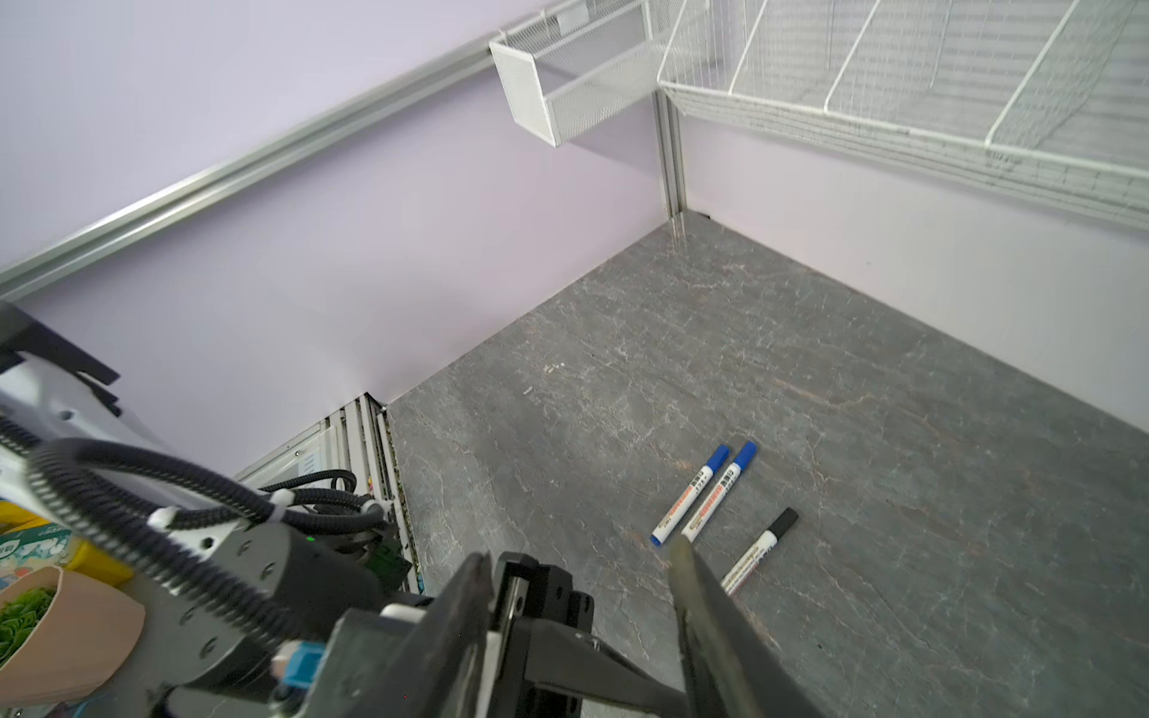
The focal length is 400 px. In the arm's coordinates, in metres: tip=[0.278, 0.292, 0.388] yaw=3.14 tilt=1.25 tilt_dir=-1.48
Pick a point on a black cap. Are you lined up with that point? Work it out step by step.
Black cap: pixel (783, 523)
Going straight down, the gripper lands at: (693, 713)
Gap right in the picture ~ 0.121 m
Gap up in the picture ~ 0.137 m
Picture right, in the arm's axes = (cos(yaw), sin(yaw)) = (cos(3.14), sin(3.14)) = (-1.000, 0.002)
Picture up, in the arm's axes = (-sin(yaw), cos(yaw)) = (-0.002, -1.000)
Move = gap right * picture right + gap up * picture up = 0.121 * (-1.000, 0.002) + 0.137 * (-0.002, -1.000) = (-0.121, -0.137) m
New position = tip + move = (0.278, 0.292) + (-0.121, -0.137) = (0.157, 0.155) m
Length of the move = sqrt((-0.121)**2 + (-0.137)**2) = 0.183 m
Lined up (within 0.02 m)? 0.183 >= 0.02, so no
